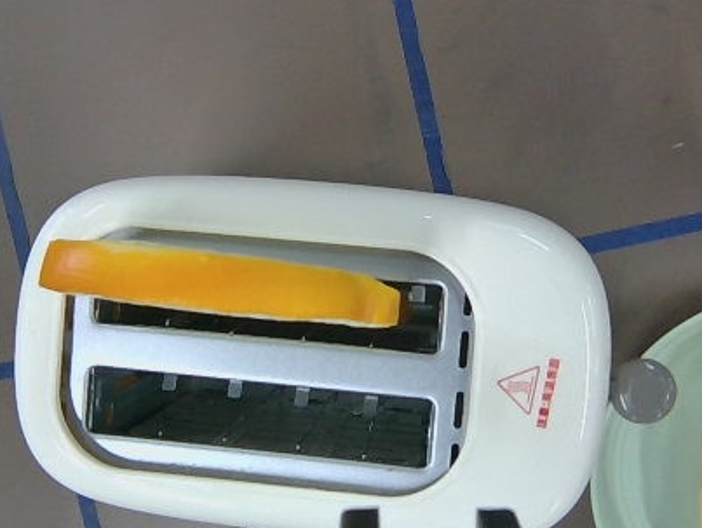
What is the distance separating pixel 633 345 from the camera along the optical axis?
1.442 ft

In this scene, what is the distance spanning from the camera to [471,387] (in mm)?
287

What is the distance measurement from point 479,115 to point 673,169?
0.353 feet

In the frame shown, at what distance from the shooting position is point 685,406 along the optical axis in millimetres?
435

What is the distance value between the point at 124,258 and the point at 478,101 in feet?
0.88

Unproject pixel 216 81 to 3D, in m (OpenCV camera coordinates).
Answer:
(-0.075, -0.102, 0.453)

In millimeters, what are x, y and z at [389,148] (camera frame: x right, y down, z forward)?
(21, -64, 445)

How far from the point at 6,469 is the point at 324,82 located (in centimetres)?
30.2

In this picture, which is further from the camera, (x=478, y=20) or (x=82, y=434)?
(x=478, y=20)

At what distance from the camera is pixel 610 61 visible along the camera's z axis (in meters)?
0.42

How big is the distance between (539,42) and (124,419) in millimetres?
283

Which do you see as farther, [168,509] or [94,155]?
[94,155]

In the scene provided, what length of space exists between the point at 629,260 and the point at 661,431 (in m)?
0.10

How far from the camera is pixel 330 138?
44.8cm

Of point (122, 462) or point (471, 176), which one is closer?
point (122, 462)

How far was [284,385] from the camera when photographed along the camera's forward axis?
0.33 metres

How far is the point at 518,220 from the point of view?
0.29m

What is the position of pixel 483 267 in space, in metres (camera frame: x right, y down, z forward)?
(0.047, 0.001, 0.284)

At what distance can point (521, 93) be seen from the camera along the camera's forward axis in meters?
0.43

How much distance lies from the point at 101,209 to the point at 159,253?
0.09 metres

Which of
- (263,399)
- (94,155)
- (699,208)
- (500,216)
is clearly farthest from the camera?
(94,155)

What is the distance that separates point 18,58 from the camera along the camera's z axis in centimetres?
46.5

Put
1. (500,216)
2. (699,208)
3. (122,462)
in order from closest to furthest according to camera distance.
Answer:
(500,216) < (122,462) < (699,208)
